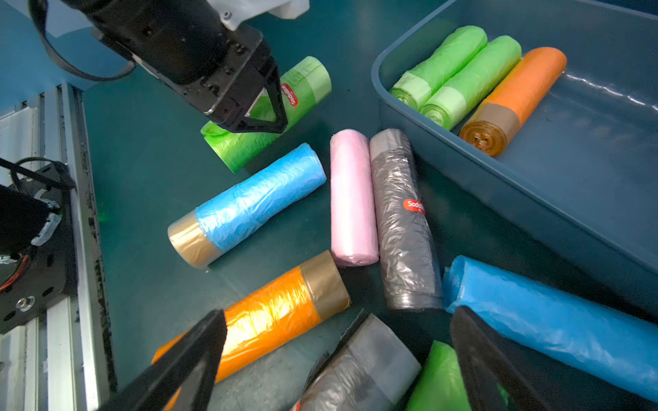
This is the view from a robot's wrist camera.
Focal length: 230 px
Prompt: How wide does the pink roll at pixel <352, 199> measure? Roughly is fine.
Response: 41mm

Prompt: How far is the pink roll at pixel <352, 199> located from the orange roll at pixel <278, 316>? Roughly is fine.
Response: 111mm

Prompt: Which is closer to where the photo was taken from, the green roll at pixel <306, 85> or the orange roll at pixel <278, 316>?
Response: The orange roll

Prompt: longest dimension the blue roll at pixel <256, 202>
Roughly is fine.
Response: 154mm

Prompt: How far is the grey roll at pixel <401, 221> to the blue roll at pixel <256, 202>? Roughly is fine.
Response: 136mm

